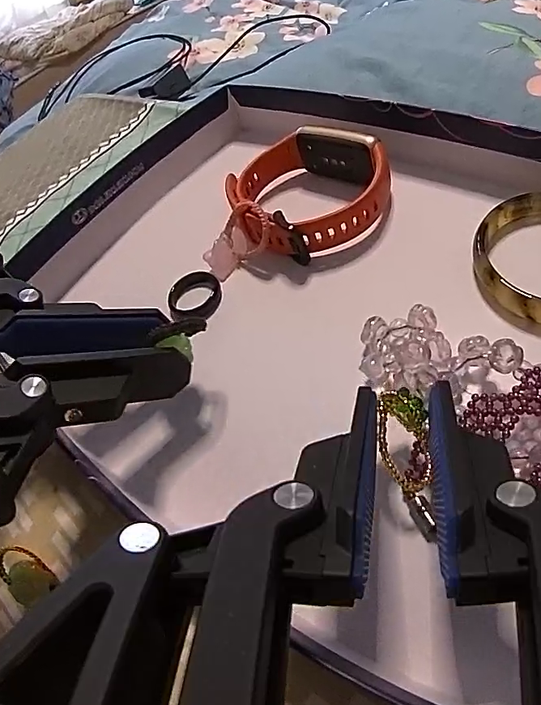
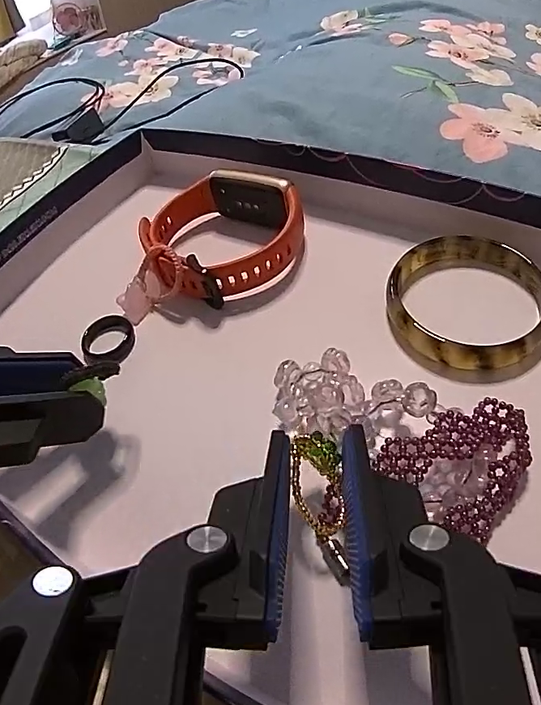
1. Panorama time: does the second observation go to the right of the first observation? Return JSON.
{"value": "yes"}
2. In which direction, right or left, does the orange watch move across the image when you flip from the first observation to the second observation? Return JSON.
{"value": "left"}
